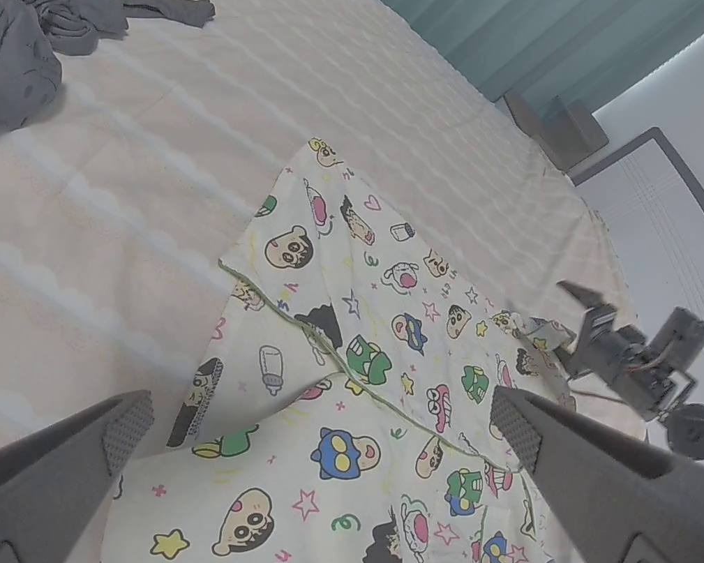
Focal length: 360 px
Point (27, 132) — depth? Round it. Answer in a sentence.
I'd say 20 cm.
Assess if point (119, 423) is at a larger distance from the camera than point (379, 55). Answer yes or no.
No
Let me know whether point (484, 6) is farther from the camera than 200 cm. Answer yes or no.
No
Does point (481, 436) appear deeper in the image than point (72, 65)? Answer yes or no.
Yes
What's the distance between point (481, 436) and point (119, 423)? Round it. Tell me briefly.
Best guess: 41 cm.
